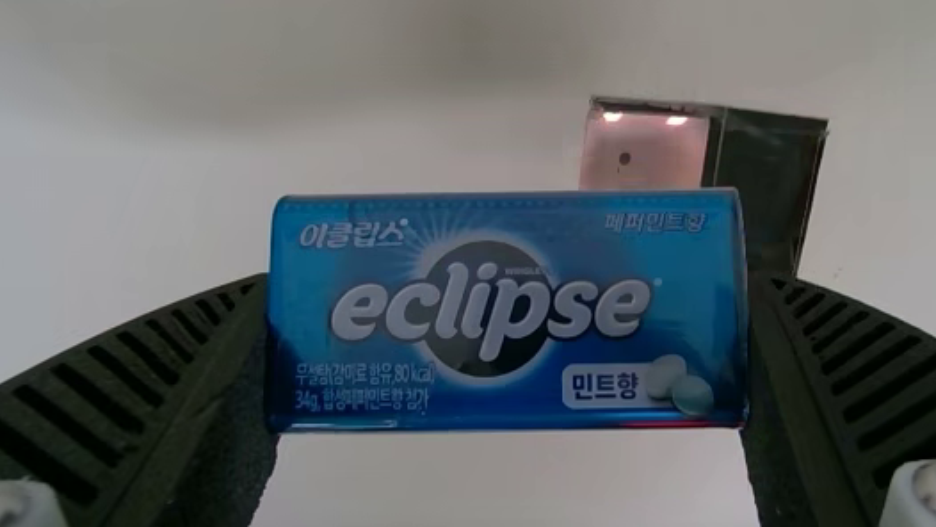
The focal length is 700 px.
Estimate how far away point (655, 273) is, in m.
0.106
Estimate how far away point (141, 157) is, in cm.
16.4
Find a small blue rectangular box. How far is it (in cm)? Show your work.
Pixel: (552, 308)
Endpoints: (268, 313), (747, 307)
Size in pixels = sqrt((747 - 268)^2 + (313 - 307)^2) = 479 px
Physical size ≈ 7.3 cm
Distance from the camera = focal length * physical size / size in pixels = 700 * 7.3 / 479 = 10.7 cm
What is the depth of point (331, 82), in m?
0.167
